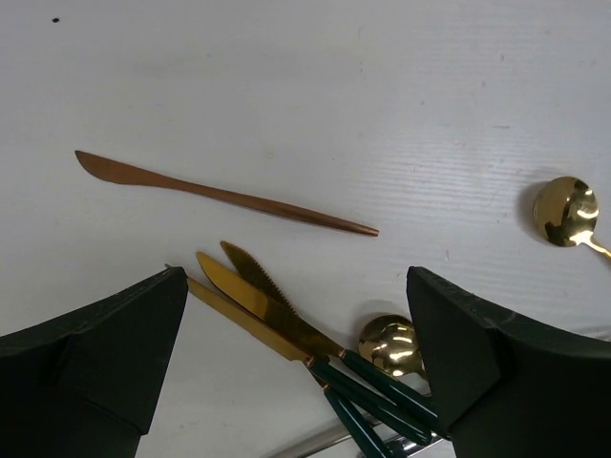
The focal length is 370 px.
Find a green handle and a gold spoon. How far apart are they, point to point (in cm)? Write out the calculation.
Green handle: pixel (389, 414), depth ≈ 21.8 cm
Gold spoon: pixel (387, 341), depth ≈ 22.3 cm
Difference across the image ≈ 4.2 cm
Depth difference = 22.3 - 21.8 = 0.5 cm
Total distance = sqrt(difference across the image^2 + depth difference^2) = sqrt(4.2^2 + 0.5^2) = 4.2 cm
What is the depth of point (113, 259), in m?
0.255
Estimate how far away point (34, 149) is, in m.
0.258
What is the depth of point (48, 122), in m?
0.257
